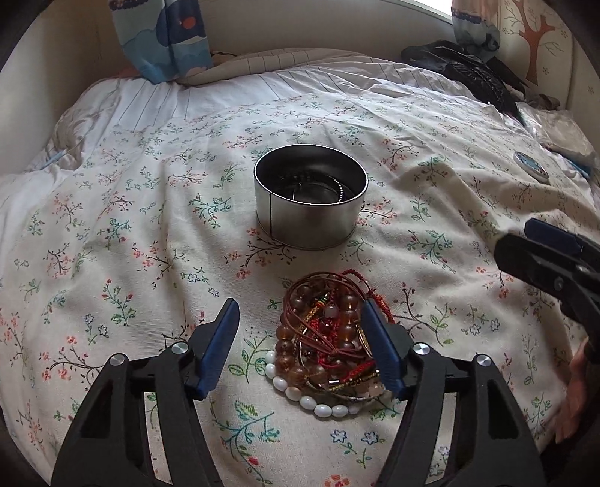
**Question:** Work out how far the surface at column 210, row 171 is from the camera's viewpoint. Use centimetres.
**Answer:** 27.2 centimetres.

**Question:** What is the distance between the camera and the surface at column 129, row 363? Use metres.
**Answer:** 0.062 metres.

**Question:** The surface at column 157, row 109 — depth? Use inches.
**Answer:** 18.6 inches.

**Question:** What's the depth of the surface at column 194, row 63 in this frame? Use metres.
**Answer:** 0.595 metres.

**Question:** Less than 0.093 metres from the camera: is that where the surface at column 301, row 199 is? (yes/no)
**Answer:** No.

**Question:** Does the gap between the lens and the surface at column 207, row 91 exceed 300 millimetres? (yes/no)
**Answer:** Yes.

